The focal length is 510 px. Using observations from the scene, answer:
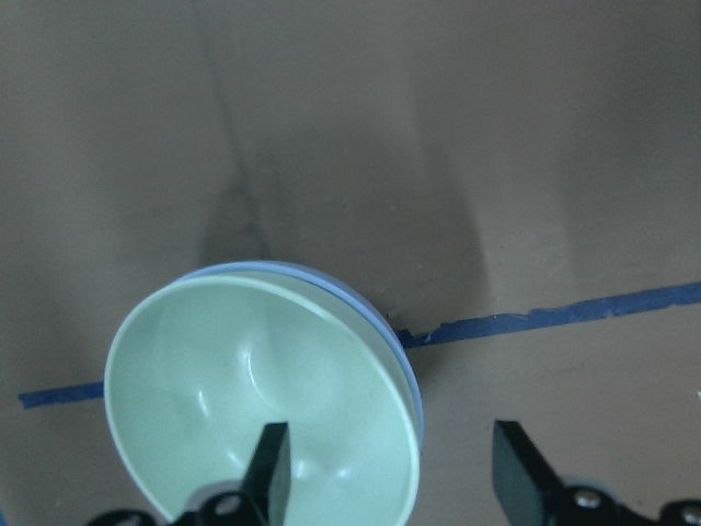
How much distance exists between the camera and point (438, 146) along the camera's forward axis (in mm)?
226

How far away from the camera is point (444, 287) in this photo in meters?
0.242

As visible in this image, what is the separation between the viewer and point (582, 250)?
0.227 m

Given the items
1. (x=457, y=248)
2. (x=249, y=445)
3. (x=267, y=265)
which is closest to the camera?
(x=267, y=265)

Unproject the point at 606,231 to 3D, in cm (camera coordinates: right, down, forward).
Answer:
(11.0, -1.2, 22.4)

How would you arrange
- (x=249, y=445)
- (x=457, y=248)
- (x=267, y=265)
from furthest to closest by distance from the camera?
(x=249, y=445), (x=457, y=248), (x=267, y=265)

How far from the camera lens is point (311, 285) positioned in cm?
19.0

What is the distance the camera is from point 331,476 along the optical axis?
24.8cm

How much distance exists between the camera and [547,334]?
240 mm

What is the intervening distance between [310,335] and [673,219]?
0.170 meters

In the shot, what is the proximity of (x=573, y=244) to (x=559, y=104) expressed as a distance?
6.2 centimetres

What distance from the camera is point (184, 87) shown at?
0.776ft

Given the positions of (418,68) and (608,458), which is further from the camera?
(608,458)

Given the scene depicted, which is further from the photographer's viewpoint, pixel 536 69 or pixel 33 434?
pixel 33 434

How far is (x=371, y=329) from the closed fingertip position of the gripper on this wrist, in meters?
0.046

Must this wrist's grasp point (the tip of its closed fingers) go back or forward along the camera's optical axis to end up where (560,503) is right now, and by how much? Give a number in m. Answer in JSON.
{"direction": "back", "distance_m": 0.046}

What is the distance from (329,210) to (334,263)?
0.085ft

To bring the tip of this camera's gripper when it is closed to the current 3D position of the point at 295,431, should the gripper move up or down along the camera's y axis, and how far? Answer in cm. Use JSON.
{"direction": "down", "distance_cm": 2.8}

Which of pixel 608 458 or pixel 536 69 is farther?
pixel 608 458

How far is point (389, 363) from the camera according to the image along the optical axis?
0.186 meters

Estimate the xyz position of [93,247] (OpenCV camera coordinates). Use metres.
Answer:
(-0.139, -0.007, 0.266)

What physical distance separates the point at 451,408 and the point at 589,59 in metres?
0.172

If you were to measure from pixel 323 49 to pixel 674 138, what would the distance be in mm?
153

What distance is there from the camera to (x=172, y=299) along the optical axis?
0.684 feet

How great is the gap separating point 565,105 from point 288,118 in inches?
4.77

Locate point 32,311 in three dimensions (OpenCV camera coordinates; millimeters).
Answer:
(-182, 29, 282)

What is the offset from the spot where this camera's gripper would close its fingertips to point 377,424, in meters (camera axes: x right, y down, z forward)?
(-0.001, 0.017, 0.076)
